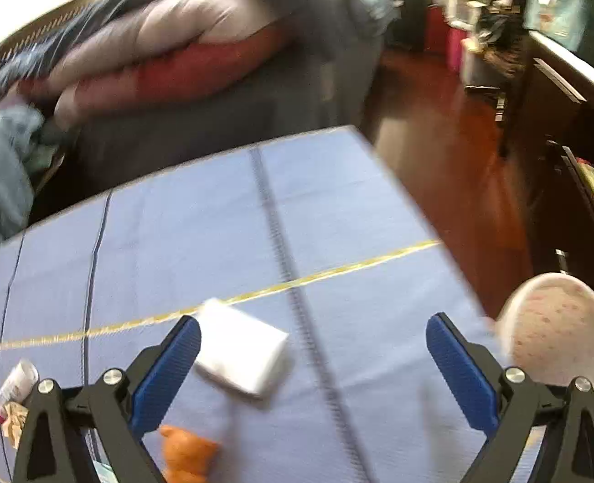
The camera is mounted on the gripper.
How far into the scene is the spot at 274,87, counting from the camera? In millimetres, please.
It's 328 mm away.
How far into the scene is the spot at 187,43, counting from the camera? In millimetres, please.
It's 276 mm away.
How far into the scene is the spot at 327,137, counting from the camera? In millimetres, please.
It's 268 mm away.
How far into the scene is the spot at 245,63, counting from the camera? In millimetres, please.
It's 286 mm away.
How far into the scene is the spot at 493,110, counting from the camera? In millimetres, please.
It's 1272 mm away.
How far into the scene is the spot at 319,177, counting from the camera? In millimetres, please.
It's 232 mm away.
